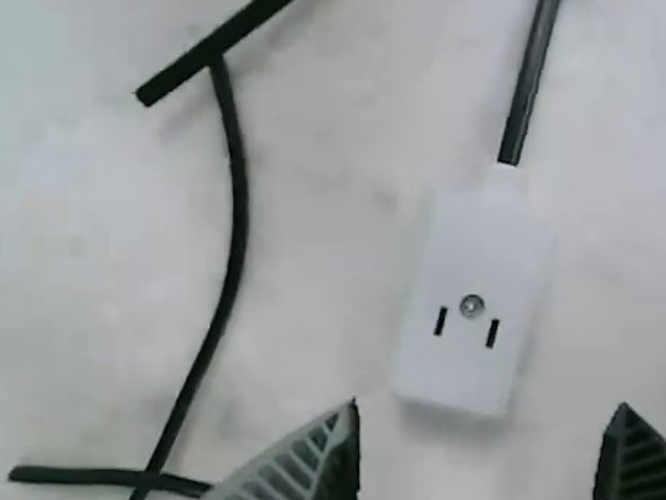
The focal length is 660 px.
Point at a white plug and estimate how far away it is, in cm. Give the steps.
Position in the image: (487, 250)
Edges: (444, 406), (509, 168)
Apparent size = √((509 − 444)² + (406 − 168)²) = 247 px
Physical size ≈ 6.3 cm
Depth = focal length × physical size / apparent size = 660 × 6.3 / 247 = 16.8 cm
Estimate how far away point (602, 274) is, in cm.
16.2
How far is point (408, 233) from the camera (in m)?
0.165
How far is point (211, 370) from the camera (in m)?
0.178
